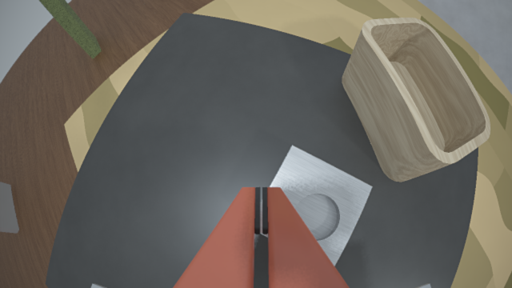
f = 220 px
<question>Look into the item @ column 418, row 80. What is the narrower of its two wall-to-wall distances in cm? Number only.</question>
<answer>7.3</answer>
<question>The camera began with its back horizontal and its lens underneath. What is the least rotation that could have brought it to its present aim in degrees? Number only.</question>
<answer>19</answer>
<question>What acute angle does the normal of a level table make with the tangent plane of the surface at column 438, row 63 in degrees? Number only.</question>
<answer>0</answer>
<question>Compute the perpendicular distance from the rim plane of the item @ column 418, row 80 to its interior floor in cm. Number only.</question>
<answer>5.6</answer>
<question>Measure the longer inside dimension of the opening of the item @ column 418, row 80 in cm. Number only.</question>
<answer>10.4</answer>
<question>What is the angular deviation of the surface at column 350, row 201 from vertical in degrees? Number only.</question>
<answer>90</answer>
